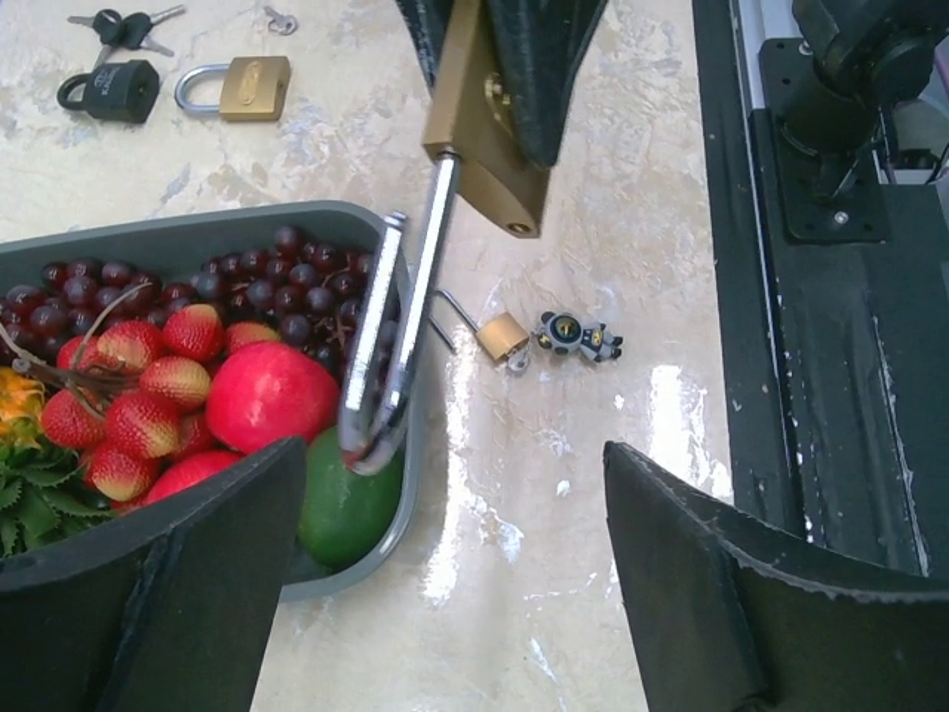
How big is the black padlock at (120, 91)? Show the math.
Actual size ≈ 9.3 cm
Edge pixels: (58, 91), (157, 91)
Size in pixels = 157 − 58 = 99 px
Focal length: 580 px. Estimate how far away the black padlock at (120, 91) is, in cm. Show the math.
Depth = focal length × actual size / size in pixels = 580 × 9.3 / 99 = 54.5 cm
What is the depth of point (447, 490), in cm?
37.9
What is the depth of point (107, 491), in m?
0.335
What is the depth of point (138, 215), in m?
0.481
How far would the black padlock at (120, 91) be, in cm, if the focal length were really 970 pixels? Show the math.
Depth = focal length × actual size / size in pixels = 970 × 9.3 / 99 = 91.1 cm
